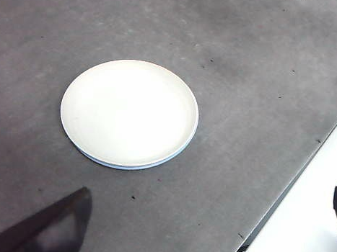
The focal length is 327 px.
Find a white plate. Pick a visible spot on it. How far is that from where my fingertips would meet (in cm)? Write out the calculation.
Where the fingertips would meet: at (216, 195), depth ≈ 12.3 cm
White plate: at (128, 111), depth ≈ 52.9 cm
Forward = object depth - fingertip depth = 52.9 - 12.3 = 40.6 cm
Right of the fingertips ≈ -13.9 cm
Down from the fingertips ≈ -3.7 cm
Distance = sqrt(forward^2 + right^2 + down^2) = sqrt(40.6^2 + (-13.9)^2 + (-3.7)^2) = 43.1 cm
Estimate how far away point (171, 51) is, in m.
0.627
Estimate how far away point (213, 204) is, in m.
0.473
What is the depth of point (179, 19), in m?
0.682
